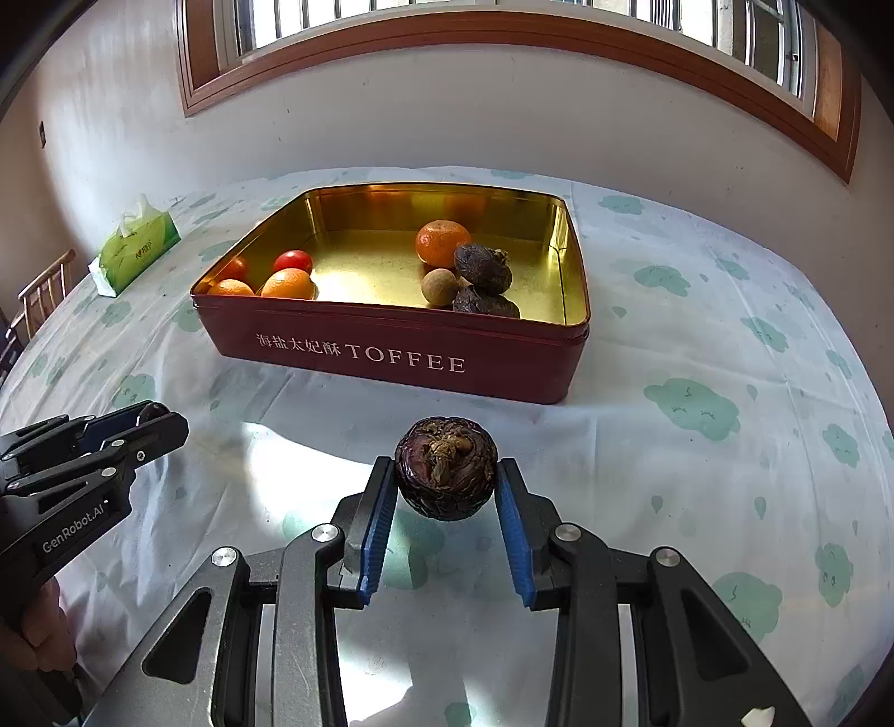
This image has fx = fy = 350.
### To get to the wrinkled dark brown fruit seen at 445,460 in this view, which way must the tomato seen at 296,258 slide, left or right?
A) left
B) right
B

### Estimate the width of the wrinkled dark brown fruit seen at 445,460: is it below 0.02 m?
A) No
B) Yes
A

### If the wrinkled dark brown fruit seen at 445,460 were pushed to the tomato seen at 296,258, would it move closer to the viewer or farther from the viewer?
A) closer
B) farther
B

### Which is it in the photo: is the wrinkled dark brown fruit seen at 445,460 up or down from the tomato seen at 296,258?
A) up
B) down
B

